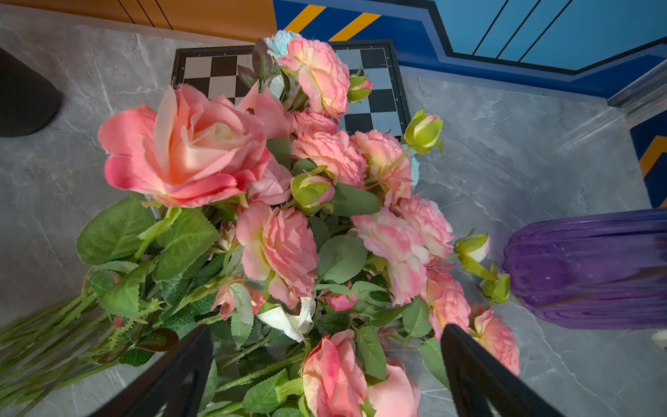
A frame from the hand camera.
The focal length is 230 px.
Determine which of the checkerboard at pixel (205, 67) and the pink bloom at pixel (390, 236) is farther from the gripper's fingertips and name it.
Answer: The checkerboard.
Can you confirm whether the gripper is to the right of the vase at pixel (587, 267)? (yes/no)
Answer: No.
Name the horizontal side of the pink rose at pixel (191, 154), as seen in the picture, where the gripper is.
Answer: Right.
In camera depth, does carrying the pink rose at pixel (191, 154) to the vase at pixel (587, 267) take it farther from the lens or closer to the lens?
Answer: Farther.
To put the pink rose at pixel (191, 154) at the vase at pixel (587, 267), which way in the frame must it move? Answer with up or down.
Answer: Down.
